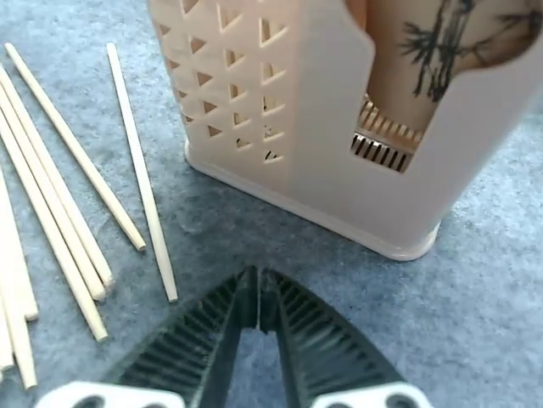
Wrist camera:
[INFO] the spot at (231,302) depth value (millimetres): 109
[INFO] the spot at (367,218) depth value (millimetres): 175
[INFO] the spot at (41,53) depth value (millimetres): 262
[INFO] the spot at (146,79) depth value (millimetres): 252
